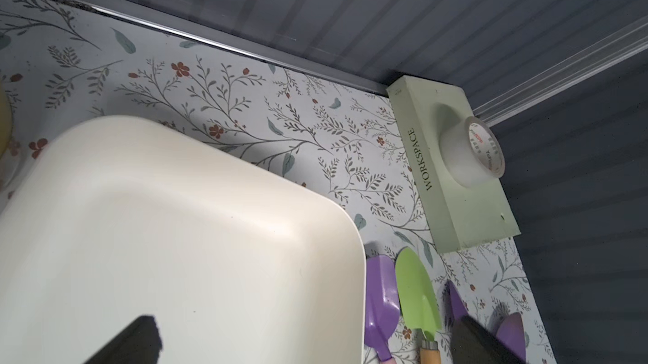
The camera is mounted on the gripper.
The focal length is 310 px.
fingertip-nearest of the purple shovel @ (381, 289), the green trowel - the purple shovel
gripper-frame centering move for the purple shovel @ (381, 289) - 9.1 cm to the right, 20.1 cm down
